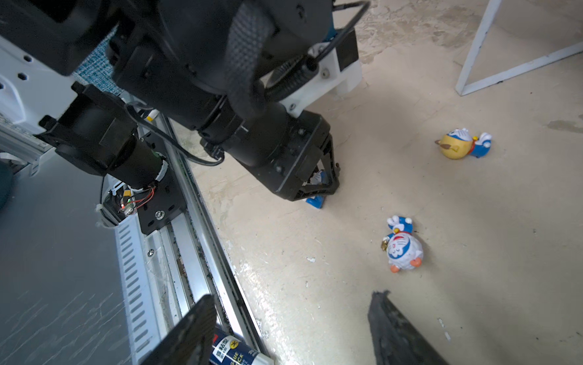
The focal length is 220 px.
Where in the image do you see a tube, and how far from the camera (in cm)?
[241,360], 20.4 cm

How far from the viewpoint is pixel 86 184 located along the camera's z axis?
42.1 cm

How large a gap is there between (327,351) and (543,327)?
0.170m

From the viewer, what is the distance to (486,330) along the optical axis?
0.596ft

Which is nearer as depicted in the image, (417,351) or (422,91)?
(417,351)

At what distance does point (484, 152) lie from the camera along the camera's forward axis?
0.230 meters

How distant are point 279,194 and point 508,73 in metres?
0.325

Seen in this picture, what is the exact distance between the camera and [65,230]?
0.381 m

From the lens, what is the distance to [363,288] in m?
0.220

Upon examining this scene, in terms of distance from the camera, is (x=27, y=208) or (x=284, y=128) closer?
(x=284, y=128)

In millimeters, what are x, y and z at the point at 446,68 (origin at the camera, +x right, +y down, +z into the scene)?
(214, -148, 306)

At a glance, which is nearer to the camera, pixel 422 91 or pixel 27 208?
pixel 422 91

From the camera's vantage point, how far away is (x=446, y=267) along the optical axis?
208mm

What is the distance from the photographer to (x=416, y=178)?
25.2cm

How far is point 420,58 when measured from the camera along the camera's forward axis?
326 mm

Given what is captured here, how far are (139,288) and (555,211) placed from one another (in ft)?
1.499

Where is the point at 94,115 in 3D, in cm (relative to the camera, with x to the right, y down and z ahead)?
(-22.8, -7.3, 26.0)

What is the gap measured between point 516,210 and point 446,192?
0.057 metres
